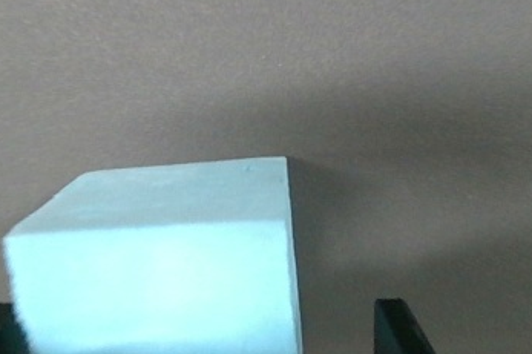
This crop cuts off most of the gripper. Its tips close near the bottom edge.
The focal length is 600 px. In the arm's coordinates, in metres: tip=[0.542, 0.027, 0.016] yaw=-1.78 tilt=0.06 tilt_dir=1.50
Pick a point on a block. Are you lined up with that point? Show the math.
Block: at (160, 307)
Where the gripper would land: (203, 339)
Gap right in the picture ≈ -0.003 m
Gap up in the picture ≈ 0.026 m
Picture right, in the arm's axes = (cos(yaw), sin(yaw)) = (cos(-1.78), sin(-1.78)) = (-0.208, -0.978)
Picture up, in the arm's axes = (-sin(yaw), cos(yaw)) = (0.978, -0.208)
Move = gap right × picture right + gap up × picture up = -0.003 × (-0.208, -0.978) + 0.026 × (0.978, -0.208) = (0.026, -0.002) m
New position = tip + move = (0.542, 0.027) + (0.026, -0.002) = (0.568, 0.025) m
Distance to move = √(0.026² + (-0.002)²) = 0.026 m
Lined up (within 0.02 m)? 0.026 ≥ 0.02, so no
